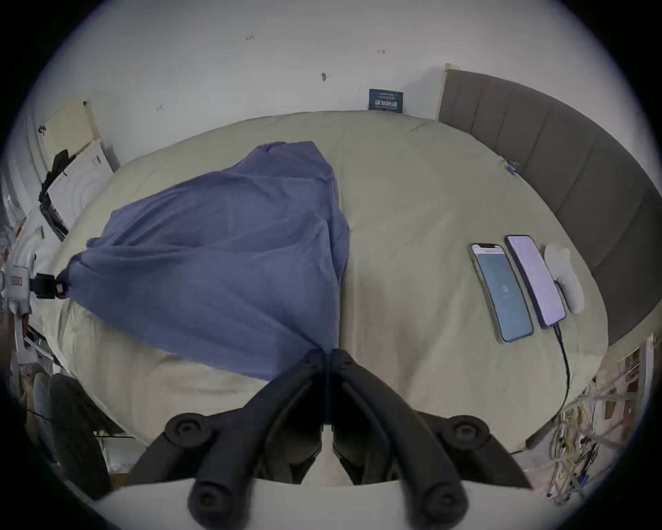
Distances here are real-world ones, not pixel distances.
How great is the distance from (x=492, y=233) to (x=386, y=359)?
0.812 feet

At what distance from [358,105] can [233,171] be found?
2.802 feet

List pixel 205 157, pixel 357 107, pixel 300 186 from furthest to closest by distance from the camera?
pixel 357 107 → pixel 205 157 → pixel 300 186

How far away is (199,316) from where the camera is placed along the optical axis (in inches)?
6.49

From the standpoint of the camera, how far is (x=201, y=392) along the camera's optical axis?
0.432ft

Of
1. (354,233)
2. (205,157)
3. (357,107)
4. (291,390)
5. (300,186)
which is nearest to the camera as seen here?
(291,390)

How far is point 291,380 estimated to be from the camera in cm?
7.5

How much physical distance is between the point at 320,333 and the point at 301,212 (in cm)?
14.4

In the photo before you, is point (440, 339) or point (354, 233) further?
point (354, 233)

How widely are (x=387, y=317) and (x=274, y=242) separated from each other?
141 mm

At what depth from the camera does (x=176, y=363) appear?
14.3 centimetres

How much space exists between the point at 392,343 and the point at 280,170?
27.4 centimetres

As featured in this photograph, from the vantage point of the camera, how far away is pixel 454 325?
0.160m

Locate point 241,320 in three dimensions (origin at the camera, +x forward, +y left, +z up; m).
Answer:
(0.166, 0.083, -0.051)

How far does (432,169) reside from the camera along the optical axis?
12.46 inches

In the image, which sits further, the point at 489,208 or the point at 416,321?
the point at 489,208

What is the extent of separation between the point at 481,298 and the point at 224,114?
4.069 ft

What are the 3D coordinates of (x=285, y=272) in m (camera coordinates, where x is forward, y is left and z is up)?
(0.190, 0.045, -0.006)

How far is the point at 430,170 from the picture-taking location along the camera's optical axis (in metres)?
0.313

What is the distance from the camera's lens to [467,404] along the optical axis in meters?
0.117

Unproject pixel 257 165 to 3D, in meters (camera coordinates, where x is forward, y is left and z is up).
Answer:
(0.275, 0.118, 0.161)

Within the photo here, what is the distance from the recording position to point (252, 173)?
0.878 ft

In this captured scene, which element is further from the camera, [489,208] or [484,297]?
[489,208]
